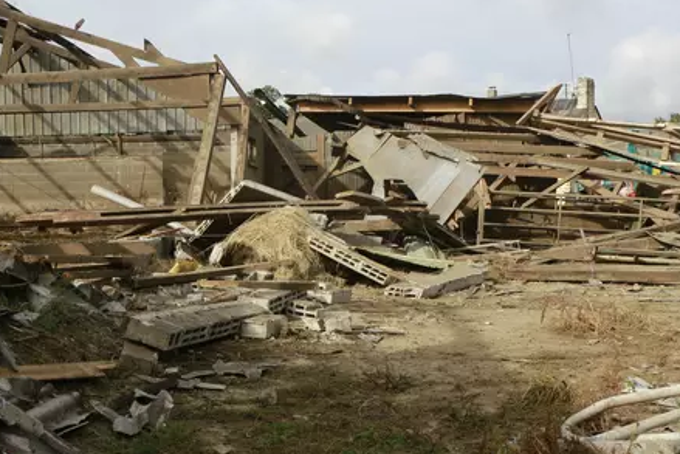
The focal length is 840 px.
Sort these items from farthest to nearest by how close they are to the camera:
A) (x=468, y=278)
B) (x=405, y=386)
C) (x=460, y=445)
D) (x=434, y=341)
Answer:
(x=468, y=278), (x=434, y=341), (x=405, y=386), (x=460, y=445)

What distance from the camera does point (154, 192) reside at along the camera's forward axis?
1733cm

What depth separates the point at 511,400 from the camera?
18.8 feet

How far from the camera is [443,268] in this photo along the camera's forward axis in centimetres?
1259

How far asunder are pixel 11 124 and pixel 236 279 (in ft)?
36.8

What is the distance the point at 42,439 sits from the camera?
4398 mm

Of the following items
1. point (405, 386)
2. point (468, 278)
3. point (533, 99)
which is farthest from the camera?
point (533, 99)

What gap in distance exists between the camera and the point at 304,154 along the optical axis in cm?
1946

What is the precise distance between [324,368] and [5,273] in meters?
2.74

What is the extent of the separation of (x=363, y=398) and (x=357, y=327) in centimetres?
271

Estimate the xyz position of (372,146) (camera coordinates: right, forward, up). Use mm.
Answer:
(704, 18485, 1738)

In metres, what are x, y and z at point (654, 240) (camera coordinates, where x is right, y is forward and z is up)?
(5.38, 14.56, -0.25)

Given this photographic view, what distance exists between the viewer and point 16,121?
1950cm

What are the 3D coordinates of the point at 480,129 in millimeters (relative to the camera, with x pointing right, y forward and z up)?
(3399, 20618, 2341)

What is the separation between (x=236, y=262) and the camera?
39.3 ft

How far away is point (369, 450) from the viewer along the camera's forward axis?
4.75 meters

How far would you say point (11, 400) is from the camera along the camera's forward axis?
4.79 meters

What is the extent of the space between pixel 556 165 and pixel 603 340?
32.8 ft

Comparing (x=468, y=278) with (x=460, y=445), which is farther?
(x=468, y=278)

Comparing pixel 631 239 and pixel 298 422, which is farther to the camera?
pixel 631 239

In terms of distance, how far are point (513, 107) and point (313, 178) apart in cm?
592

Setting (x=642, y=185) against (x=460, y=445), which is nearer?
(x=460, y=445)

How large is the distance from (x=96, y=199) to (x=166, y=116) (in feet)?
8.70
